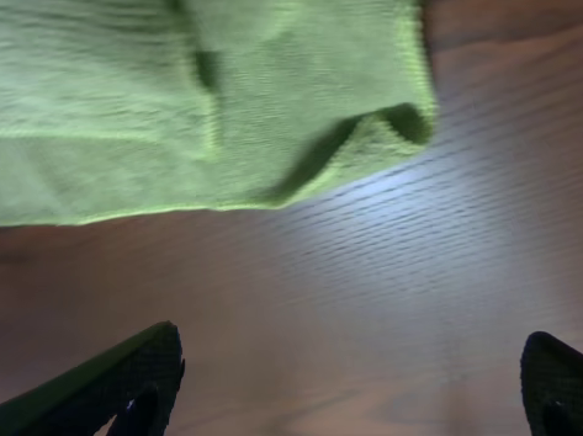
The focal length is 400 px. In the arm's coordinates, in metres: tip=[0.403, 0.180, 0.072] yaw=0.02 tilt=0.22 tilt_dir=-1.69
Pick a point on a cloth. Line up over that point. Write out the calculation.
Cloth: at (181, 104)
Where the gripper would land: (357, 172)
Error right in the picture: about -0.056 m
Error up in the picture: about 0.036 m
Picture right, in the arm's axes = (cos(yaw), sin(yaw)) = (cos(0.02), sin(0.02)) = (1.000, 0.020)
Picture up, in the arm's axes = (-sin(yaw), cos(yaw)) = (-0.020, 1.000)
Move = error right * picture right + error up * picture up = -0.056 * (1.000, 0.020) + 0.036 * (-0.020, 1.000) = (-0.057, 0.035) m
Goal = tip + move = (0.403, 0.180) + (-0.057, 0.035) = (0.346, 0.215) m
Distance to move = sqrt((-0.057)^2 + 0.035^2) = 0.067 m
Lined up before moving (within 0.02 m)? 0.067 >= 0.02, so no
